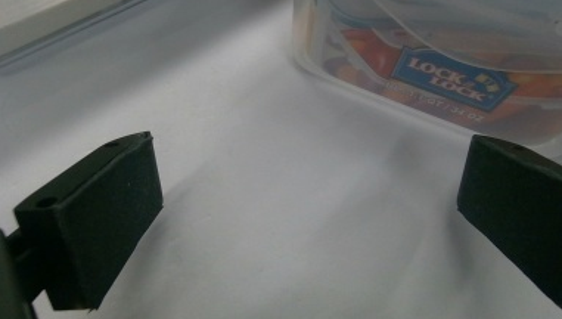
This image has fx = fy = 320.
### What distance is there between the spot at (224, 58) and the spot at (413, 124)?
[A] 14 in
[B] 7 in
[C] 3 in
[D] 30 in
[C]

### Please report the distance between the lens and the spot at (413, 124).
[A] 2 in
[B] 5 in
[B]

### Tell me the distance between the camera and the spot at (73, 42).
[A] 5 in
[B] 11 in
[A]

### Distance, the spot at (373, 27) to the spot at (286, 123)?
2 in

